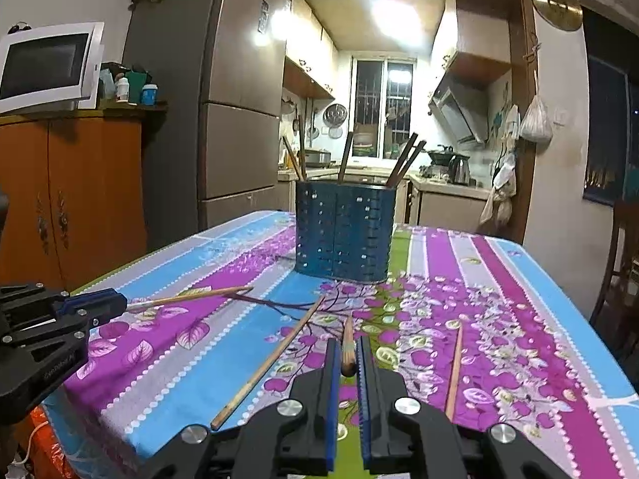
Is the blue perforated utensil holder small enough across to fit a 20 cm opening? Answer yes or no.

yes

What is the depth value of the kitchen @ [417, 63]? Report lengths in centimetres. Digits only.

306

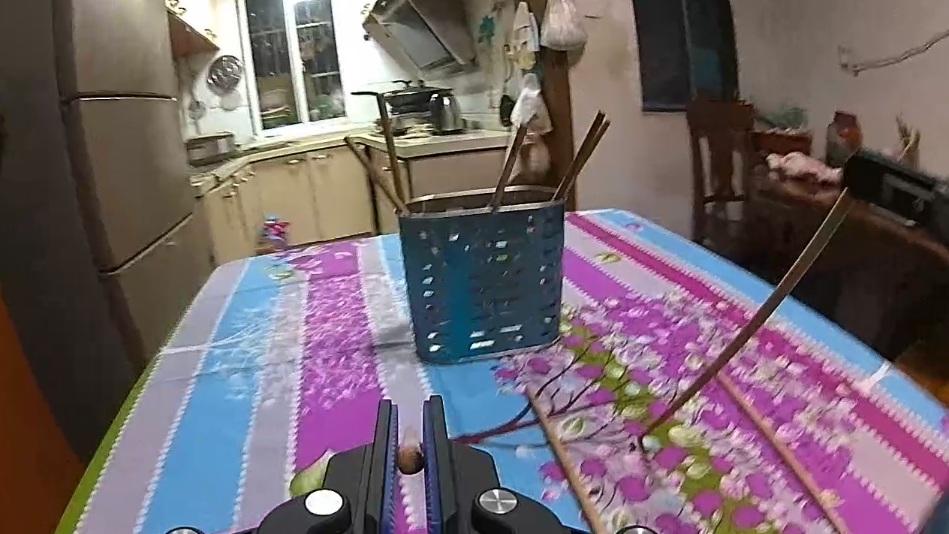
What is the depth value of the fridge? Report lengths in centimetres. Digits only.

77

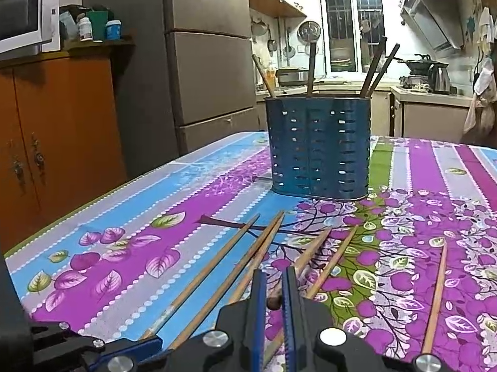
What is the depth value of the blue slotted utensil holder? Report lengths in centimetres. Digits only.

40

